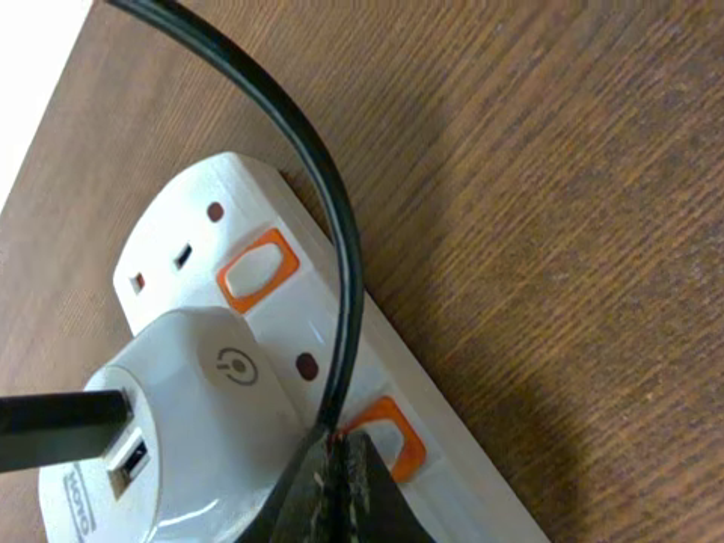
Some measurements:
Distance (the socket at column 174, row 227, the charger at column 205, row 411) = 7.8cm
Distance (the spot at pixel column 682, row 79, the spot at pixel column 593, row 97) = 1.6cm
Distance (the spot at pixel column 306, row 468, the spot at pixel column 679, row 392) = 7.2cm
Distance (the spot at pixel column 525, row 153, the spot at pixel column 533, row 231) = 1.9cm
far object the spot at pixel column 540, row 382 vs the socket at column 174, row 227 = The socket at column 174, row 227
